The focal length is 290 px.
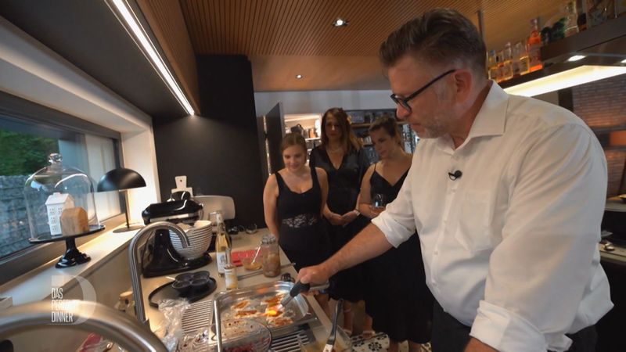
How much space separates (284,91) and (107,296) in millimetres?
3921

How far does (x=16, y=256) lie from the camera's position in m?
1.02

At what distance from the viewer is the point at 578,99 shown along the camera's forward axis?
2.61m

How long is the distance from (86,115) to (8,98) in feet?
2.01

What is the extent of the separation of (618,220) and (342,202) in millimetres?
1649

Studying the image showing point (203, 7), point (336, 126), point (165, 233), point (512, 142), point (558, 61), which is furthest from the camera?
point (336, 126)

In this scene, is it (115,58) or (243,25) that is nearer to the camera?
(115,58)

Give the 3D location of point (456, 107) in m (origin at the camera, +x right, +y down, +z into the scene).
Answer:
(0.42, -0.20, 0.85)

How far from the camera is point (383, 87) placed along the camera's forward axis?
16.3ft

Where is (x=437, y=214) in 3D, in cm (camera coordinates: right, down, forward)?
(40, 12, 94)

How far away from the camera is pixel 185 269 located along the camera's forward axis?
1.57m

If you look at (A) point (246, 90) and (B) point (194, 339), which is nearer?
(B) point (194, 339)

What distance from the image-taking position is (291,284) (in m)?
1.15

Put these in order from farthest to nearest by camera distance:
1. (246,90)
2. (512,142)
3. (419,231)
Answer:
(246,90), (419,231), (512,142)

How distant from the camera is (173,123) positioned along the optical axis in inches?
105

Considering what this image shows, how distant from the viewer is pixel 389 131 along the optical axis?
6.23 ft

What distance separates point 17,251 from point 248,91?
2119mm

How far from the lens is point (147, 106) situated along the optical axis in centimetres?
212

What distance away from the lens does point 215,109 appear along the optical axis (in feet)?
8.98

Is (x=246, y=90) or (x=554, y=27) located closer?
(x=554, y=27)

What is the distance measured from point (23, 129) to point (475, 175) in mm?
1734

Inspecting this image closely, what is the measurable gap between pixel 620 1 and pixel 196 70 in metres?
2.75

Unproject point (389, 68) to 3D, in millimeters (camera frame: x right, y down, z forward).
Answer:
(235, -332, 898)
